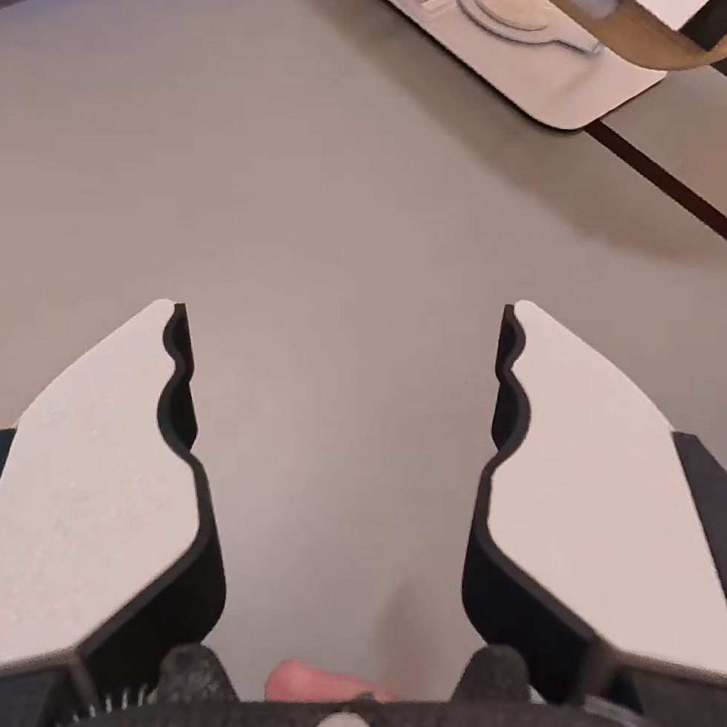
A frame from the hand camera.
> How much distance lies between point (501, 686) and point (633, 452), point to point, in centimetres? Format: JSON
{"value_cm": 4.2}
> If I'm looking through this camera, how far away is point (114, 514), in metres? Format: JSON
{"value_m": 0.075}
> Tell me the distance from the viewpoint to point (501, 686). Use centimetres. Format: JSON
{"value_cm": 6.0}
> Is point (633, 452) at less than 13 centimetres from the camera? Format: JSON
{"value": true}
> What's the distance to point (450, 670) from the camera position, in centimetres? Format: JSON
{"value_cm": 22.0}
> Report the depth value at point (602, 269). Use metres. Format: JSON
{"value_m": 0.339}
